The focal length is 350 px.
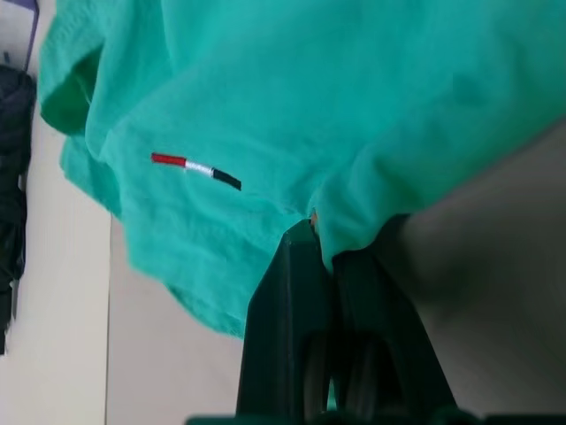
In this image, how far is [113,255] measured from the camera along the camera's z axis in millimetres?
226

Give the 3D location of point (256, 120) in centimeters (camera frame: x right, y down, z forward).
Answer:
(-0.8, -2.9, 10.8)

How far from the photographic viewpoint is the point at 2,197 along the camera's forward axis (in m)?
0.38

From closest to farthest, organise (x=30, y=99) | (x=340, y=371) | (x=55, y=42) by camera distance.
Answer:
(x=340, y=371), (x=55, y=42), (x=30, y=99)

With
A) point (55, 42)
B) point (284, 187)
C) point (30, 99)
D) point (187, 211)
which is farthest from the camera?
point (30, 99)

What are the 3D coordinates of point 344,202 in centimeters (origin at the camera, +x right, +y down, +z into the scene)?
(1.3, -0.2, 7.3)

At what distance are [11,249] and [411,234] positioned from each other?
1.515 ft

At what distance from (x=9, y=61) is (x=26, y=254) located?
0.719 feet

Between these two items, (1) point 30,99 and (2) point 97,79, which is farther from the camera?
(1) point 30,99

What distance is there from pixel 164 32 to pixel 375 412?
0.16m

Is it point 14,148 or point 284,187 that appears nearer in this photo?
point 284,187

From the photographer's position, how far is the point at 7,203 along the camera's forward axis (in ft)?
1.25

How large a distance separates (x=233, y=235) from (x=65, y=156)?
0.12 metres

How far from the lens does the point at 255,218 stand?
0.12m

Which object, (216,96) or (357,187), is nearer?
(357,187)

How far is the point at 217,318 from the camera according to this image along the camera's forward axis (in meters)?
0.14

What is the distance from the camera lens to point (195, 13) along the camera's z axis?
0.13m

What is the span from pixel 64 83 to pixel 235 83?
0.11 m

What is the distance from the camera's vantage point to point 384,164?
0.07m

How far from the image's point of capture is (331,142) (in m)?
0.09

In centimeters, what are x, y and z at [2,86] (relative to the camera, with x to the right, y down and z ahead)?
(-28.4, -13.0, 34.6)

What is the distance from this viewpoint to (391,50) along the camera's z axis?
7.9 centimetres

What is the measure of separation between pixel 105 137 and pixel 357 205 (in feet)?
0.47
